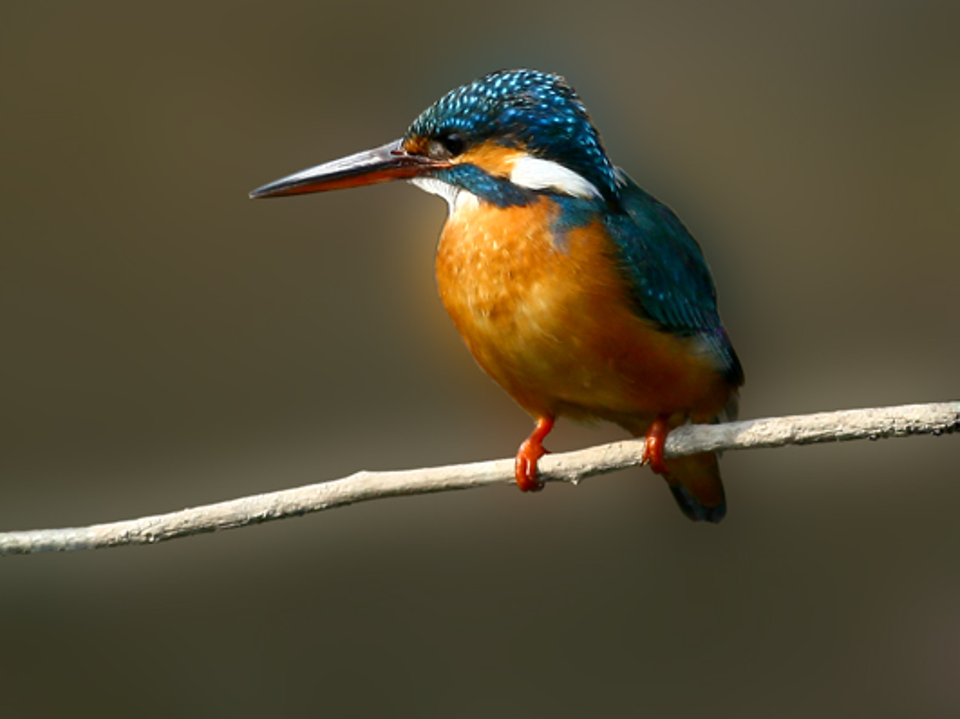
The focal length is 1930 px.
1. How far does the kingfisher located at (x=563, y=273) lie from the point of view of this shot in centimeters? Roughly is fine. Number only.
43
2. Edge to edge, how wide is the kingfisher located at (x=563, y=273) in centimeters? Roughly is fine. Number only.
5
